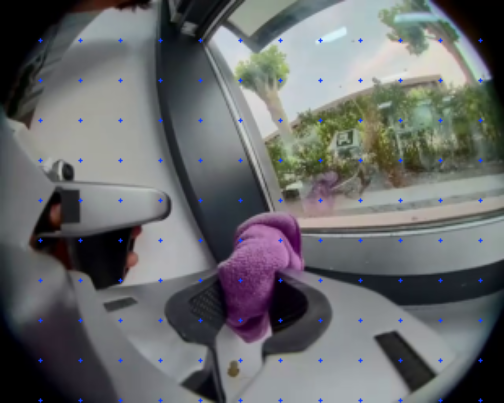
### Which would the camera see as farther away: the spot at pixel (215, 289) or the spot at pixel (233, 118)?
The spot at pixel (233, 118).

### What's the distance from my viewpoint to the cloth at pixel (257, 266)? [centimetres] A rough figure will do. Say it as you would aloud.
Seven centimetres.

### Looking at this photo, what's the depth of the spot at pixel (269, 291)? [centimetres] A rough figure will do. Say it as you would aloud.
Seven centimetres.

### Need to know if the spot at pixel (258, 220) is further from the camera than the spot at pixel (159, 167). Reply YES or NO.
NO.

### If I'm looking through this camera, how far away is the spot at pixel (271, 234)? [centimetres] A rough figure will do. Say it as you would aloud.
Ten centimetres.

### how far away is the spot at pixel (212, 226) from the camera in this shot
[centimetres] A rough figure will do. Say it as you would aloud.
Fourteen centimetres.

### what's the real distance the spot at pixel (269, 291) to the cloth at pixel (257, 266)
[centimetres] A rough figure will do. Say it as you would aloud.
Two centimetres.

